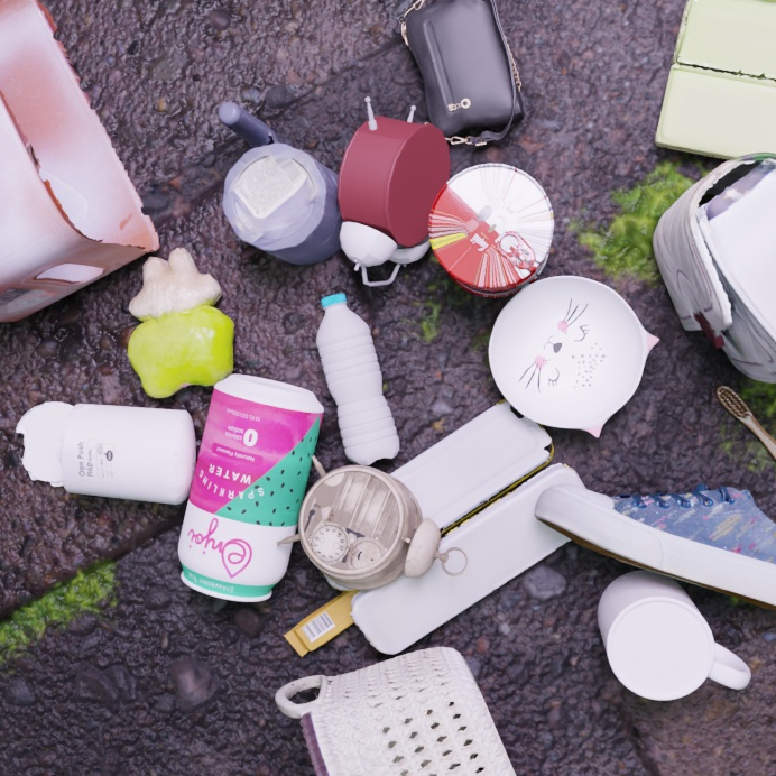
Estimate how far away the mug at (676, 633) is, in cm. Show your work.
Endpoints: (636, 570), (738, 690)
True size ≈ 11.7 cm
Apparent size = √((738 - 636)² + (690 - 570)²) = 157 px
Focal length ≈ 1030 px
Distance from the camera = focal length × true size / apparent size = 1030 × 11.7 / 157 = 76.8 cm
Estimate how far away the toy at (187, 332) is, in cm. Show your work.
Endpoints: (177, 247), (177, 392)
True size ≈ 11.9 cm
Apparent size = 392 - 247 = 145 px
Distance from the camera = focal length × true size / apparent size = 1030 × 11.9 / 145 = 84.5 cm
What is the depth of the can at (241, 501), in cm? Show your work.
Endpoints: (274, 380), (221, 599)
True size ≈ 17.8 cm
Apparent size = √((274 - 221)² + (599 - 380)²) = 225 px
Distance from the camera = focal length × true size / apparent size = 1030 × 17.8 / 225 = 81.5 cm
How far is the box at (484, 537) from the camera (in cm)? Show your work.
Endpoints: (356, 621), (578, 474)
True size ≈ 20.8 cm
Apparent size = √((578 - 356)² + (621 - 474)²) = 266 px
Distance from the camera = focal length × true size / apparent size = 1030 × 20.8 / 266 = 80.5 cm
